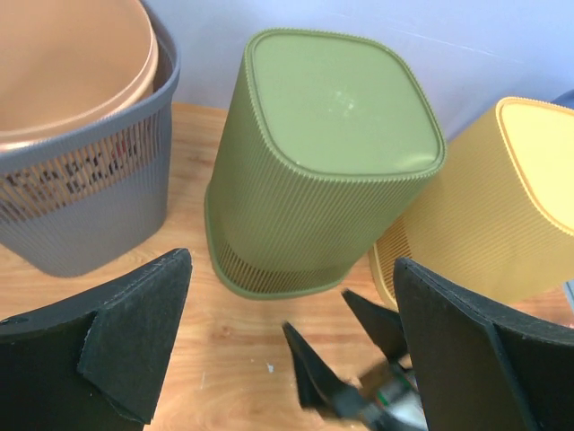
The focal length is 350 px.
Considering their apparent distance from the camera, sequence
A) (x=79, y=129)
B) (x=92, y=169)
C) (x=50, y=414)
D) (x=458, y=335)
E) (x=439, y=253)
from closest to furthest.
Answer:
1. (x=50, y=414)
2. (x=458, y=335)
3. (x=79, y=129)
4. (x=92, y=169)
5. (x=439, y=253)

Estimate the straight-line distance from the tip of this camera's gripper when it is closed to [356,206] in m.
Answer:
0.206

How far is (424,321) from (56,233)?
38.1 centimetres

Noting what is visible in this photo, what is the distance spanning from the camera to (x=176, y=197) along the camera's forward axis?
58.2 centimetres

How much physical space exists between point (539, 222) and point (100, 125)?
0.417 m

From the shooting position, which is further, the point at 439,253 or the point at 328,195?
the point at 439,253

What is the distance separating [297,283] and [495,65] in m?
0.531

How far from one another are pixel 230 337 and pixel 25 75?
40.9 centimetres

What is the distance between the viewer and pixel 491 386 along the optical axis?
0.250ft

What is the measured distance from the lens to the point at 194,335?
49.1 cm

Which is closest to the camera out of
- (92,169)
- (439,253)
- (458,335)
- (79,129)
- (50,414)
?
(50,414)

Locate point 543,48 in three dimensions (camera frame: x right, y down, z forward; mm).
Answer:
(434, -295, 600)

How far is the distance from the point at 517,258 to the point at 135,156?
431 millimetres

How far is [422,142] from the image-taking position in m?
0.347

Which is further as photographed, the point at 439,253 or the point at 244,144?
the point at 439,253

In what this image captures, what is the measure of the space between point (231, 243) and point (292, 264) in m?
0.082

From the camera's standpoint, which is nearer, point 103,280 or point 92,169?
point 92,169

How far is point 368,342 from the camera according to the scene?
0.553m

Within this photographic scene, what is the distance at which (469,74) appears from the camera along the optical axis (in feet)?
2.106

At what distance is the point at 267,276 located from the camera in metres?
0.472

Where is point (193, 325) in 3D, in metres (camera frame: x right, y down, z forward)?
(-0.141, 0.152, 0.496)

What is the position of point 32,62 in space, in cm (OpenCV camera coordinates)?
(-29.0, -17.4, 38.6)

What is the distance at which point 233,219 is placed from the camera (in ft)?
1.356

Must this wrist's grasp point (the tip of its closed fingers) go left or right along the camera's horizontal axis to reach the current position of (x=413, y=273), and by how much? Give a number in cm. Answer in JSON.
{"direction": "right", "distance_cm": 4.4}

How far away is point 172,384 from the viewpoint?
0.455 meters

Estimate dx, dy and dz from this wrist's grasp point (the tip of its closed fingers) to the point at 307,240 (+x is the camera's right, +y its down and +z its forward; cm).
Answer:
(1.7, 0.5, 24.2)

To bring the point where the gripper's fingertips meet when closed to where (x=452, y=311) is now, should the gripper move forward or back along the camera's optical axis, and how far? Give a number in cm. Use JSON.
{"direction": "back", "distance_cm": 5.5}
